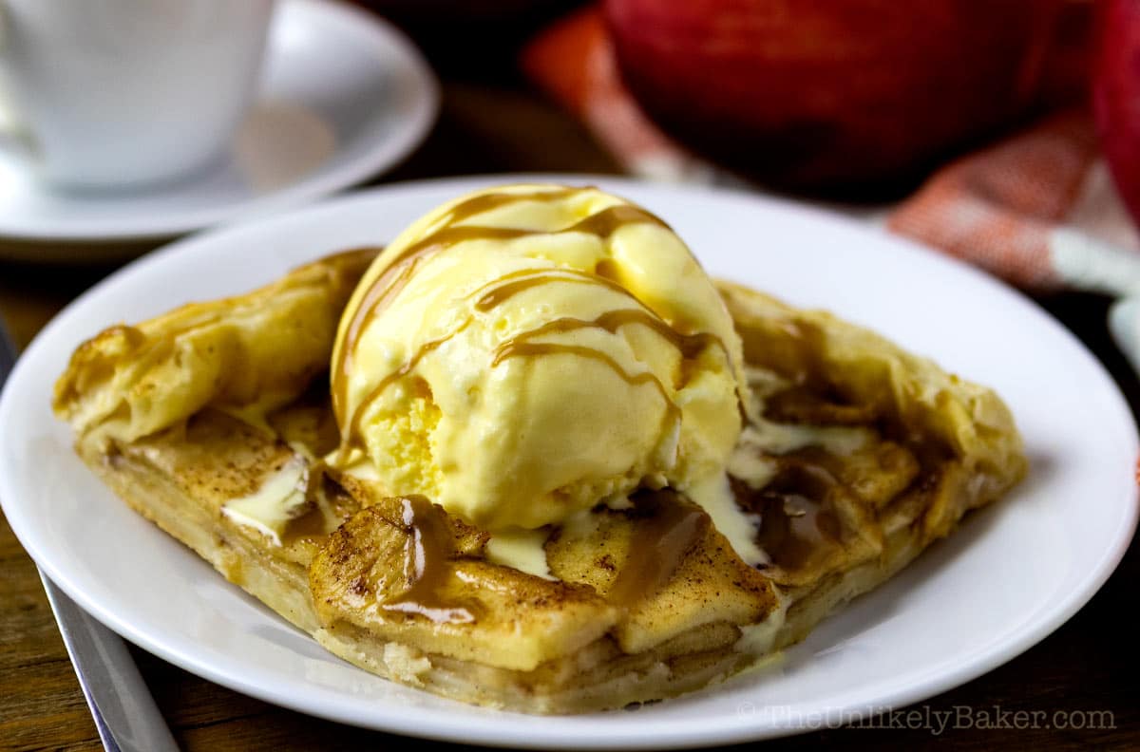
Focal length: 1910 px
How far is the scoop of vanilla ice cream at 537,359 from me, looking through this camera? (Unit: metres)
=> 0.274 metres.
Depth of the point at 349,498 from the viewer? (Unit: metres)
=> 0.286 metres.
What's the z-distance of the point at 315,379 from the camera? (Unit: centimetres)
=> 31.6 centimetres.
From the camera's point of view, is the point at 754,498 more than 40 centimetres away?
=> No.
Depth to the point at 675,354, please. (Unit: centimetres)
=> 28.9 centimetres.
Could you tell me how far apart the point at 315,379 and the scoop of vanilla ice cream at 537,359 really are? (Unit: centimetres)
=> 5.6 centimetres.
